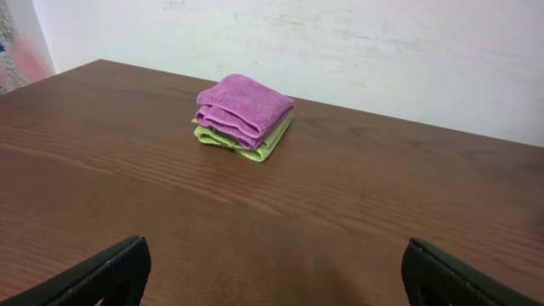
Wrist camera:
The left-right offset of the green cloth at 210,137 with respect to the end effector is 96 mm left.
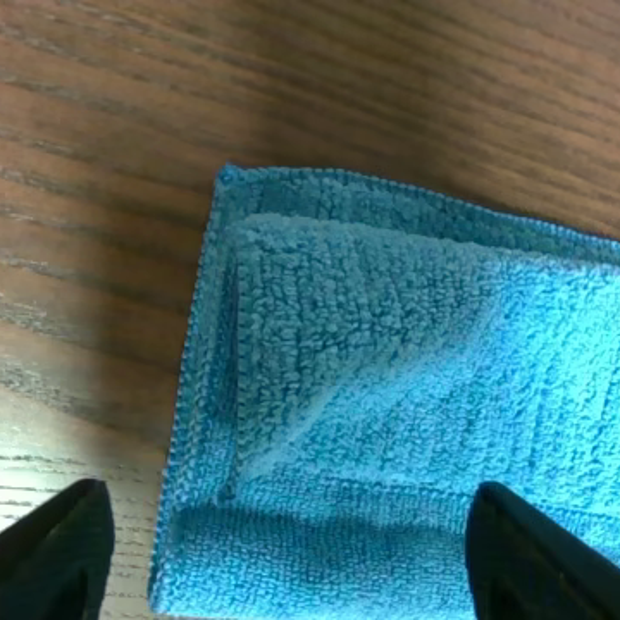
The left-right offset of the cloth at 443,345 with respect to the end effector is 37 mm right.
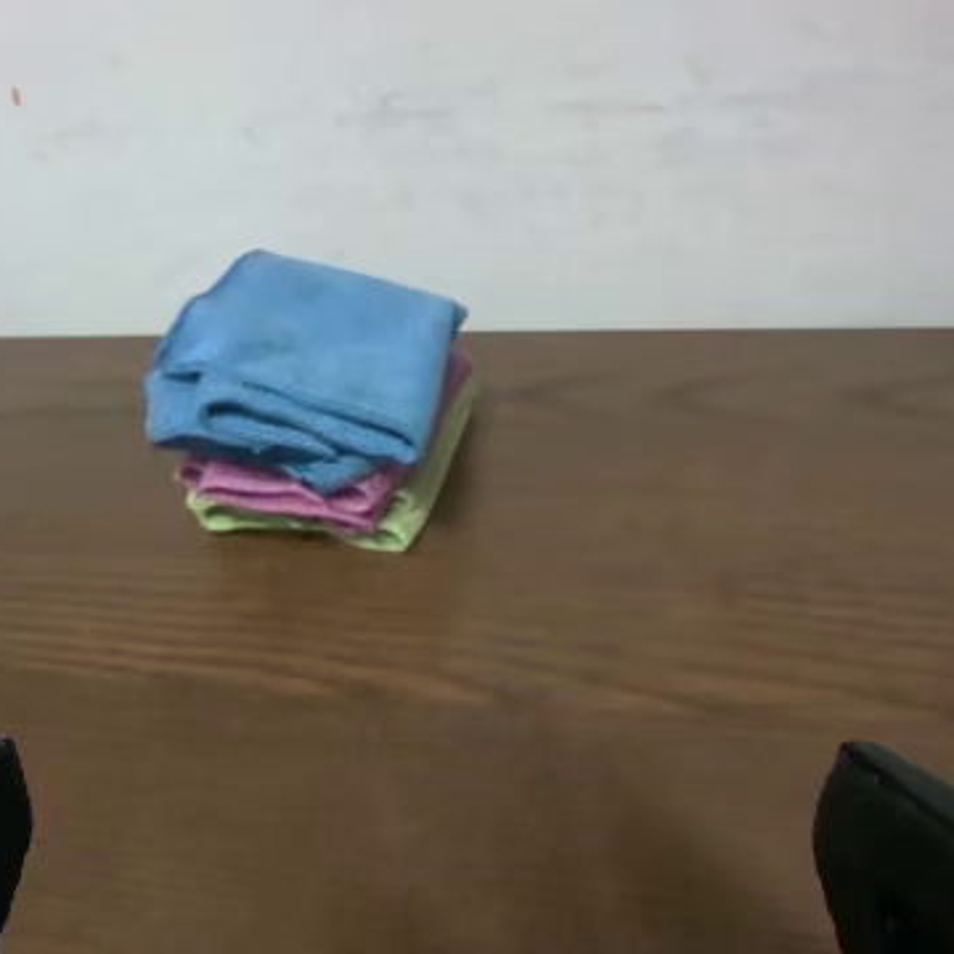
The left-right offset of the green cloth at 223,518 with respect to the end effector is 95 mm left.
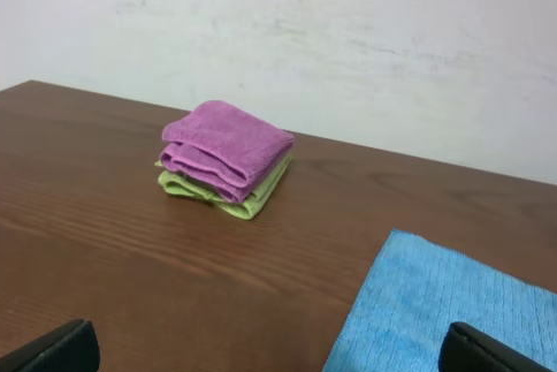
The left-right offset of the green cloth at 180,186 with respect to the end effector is 96 mm left.
